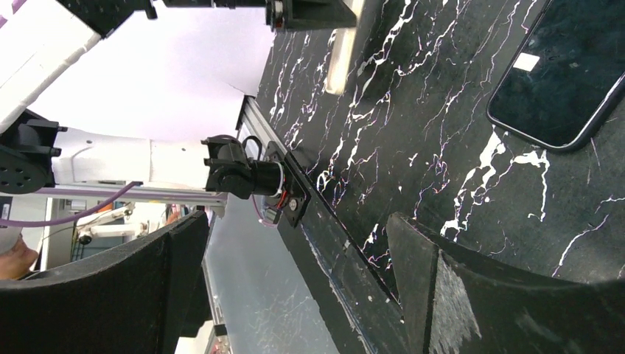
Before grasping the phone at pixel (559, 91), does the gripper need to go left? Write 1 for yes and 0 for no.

0

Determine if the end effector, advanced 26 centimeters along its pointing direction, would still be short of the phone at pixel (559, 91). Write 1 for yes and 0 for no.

0

